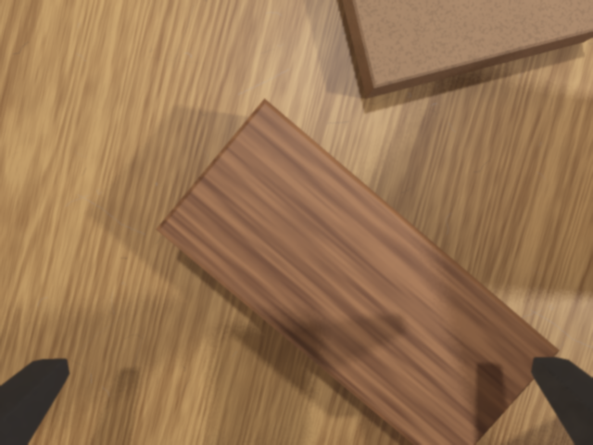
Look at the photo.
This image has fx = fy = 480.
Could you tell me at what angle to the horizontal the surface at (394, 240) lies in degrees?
0
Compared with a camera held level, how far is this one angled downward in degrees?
87
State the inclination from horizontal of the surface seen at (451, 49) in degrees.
0
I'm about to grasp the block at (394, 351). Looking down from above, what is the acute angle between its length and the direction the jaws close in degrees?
41
